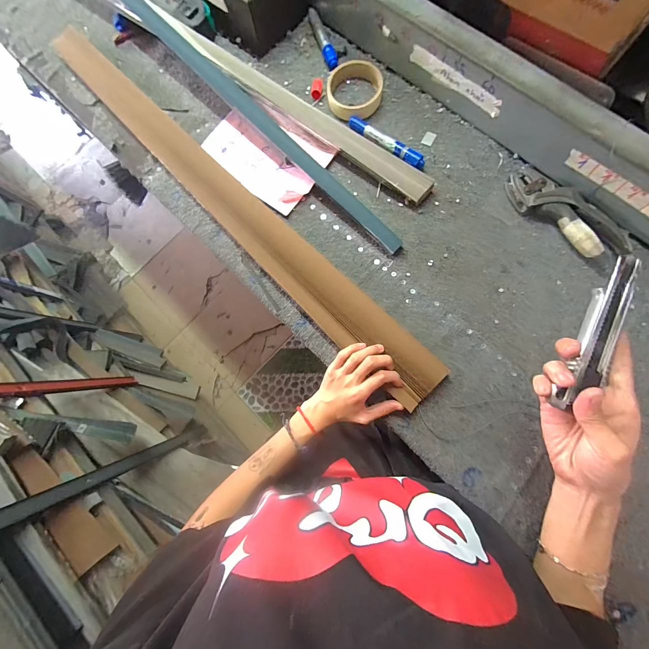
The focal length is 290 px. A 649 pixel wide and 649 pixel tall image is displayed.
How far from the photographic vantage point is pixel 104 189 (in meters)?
1.640

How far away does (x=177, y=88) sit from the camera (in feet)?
1.678

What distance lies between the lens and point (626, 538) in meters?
0.355

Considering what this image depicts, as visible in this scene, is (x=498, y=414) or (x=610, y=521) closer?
(x=610, y=521)

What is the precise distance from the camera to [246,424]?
1324 mm

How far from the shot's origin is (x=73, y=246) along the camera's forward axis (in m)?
1.533

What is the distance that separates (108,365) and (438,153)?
40.99 inches

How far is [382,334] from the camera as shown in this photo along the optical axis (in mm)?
387

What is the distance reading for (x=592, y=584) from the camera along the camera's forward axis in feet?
0.874

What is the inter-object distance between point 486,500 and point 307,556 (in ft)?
0.920

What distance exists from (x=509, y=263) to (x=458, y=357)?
153 millimetres

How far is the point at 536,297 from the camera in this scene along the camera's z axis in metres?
0.399

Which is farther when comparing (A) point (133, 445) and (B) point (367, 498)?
(A) point (133, 445)

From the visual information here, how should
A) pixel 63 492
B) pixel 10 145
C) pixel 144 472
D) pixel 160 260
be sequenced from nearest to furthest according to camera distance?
1. pixel 63 492
2. pixel 144 472
3. pixel 160 260
4. pixel 10 145

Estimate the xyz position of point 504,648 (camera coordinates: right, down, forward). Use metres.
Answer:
(0.102, 0.183, 0.165)

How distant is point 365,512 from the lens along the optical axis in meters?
0.288

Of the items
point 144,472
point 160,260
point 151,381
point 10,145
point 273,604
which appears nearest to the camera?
point 273,604

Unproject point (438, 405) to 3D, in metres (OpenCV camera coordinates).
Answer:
(0.154, 0.109, 0.393)

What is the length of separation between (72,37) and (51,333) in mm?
705

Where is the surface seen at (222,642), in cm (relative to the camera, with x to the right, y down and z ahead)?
(-5.7, 17.8, 16.4)

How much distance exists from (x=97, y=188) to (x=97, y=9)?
1374mm

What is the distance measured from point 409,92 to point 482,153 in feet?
0.505

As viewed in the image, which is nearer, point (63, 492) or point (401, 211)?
point (401, 211)
